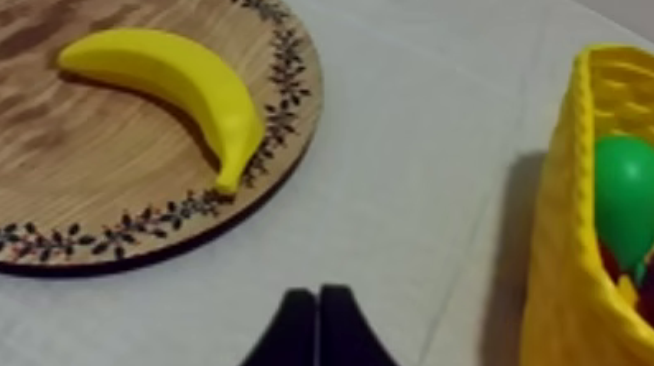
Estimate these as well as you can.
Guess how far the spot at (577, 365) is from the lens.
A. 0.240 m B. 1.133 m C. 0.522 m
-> A. 0.240 m
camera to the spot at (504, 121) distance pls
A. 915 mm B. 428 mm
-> B. 428 mm
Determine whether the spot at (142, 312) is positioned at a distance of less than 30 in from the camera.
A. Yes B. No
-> A. Yes
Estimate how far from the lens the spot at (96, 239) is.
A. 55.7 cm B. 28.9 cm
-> B. 28.9 cm
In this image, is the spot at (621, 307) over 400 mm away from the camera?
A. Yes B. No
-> B. No
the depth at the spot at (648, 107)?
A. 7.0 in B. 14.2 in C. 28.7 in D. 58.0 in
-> B. 14.2 in
